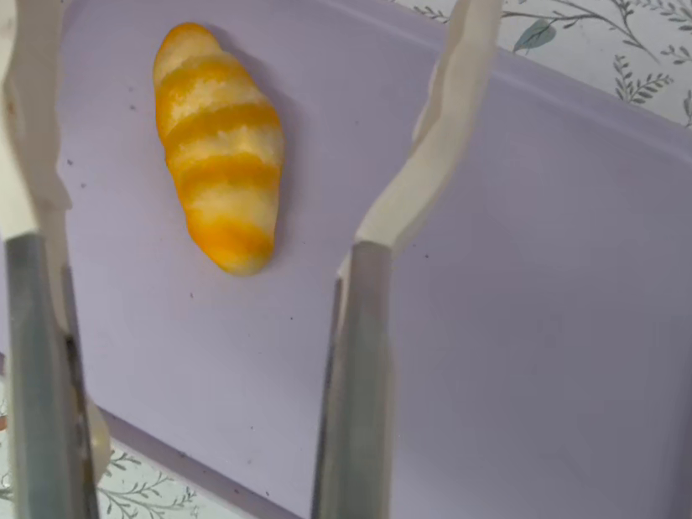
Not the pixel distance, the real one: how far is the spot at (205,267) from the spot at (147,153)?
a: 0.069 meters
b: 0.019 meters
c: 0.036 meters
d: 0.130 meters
a
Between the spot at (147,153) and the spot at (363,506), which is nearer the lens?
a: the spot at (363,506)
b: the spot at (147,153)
a
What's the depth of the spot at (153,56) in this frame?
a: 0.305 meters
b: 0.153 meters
a
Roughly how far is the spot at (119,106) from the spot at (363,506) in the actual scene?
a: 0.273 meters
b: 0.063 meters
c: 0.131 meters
a
